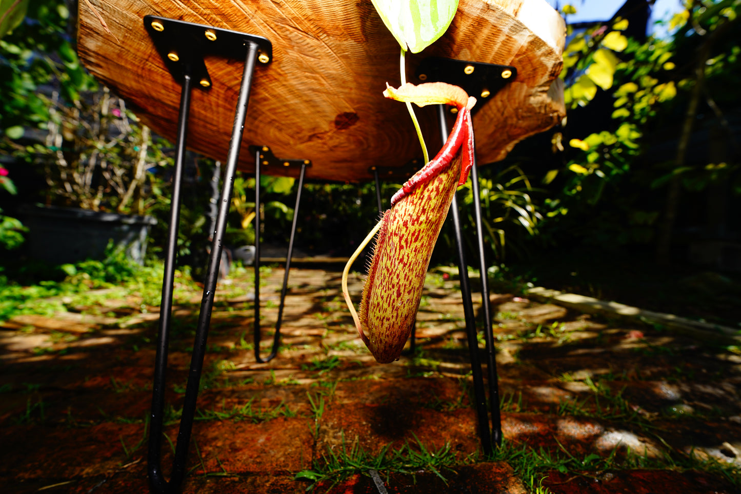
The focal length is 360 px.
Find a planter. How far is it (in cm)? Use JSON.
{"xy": [83, 233], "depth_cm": 166.0}
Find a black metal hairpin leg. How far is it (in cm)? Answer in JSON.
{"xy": [207, 293], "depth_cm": 32.3}
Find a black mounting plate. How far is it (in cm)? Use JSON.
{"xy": [200, 45], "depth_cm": 33.4}
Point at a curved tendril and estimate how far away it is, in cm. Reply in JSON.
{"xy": [346, 272], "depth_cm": 32.0}
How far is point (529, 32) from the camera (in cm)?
32.0
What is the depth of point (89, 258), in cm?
167.2
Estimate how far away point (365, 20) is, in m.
0.305
